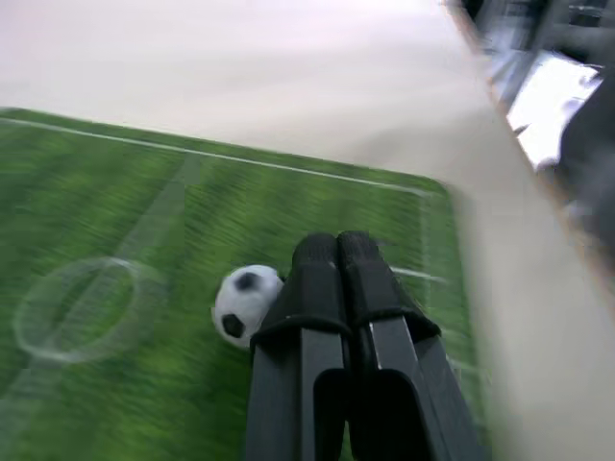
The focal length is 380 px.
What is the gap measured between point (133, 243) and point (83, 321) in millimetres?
36

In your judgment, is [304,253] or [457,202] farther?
[457,202]

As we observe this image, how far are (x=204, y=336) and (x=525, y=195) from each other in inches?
6.33

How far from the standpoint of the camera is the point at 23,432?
0.332ft

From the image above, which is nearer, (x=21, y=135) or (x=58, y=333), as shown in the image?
(x=58, y=333)

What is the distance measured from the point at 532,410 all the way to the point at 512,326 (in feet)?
0.092

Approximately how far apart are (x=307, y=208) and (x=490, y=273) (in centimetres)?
7.8

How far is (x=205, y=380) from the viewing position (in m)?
0.107

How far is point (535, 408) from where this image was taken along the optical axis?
0.105 m

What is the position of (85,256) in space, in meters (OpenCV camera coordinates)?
(-0.085, 0.010, 0.143)

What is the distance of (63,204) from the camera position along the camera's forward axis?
0.165m

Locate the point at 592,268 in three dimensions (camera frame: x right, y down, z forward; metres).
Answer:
(0.112, 0.015, 0.148)

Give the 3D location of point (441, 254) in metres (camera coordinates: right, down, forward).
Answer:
(0.053, 0.009, 0.149)

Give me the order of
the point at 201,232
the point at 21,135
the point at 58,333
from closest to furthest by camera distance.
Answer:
the point at 58,333, the point at 201,232, the point at 21,135

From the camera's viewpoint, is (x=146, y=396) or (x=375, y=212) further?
(x=375, y=212)

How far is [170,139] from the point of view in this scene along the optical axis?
0.667 ft

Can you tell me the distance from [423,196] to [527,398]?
9.5 centimetres

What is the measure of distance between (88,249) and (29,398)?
0.057 metres

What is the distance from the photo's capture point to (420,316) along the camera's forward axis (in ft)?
0.223

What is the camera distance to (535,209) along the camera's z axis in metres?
0.175

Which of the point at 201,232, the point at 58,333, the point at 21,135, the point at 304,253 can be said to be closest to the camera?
the point at 304,253

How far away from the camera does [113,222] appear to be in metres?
0.158

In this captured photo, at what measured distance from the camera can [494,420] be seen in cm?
10.2
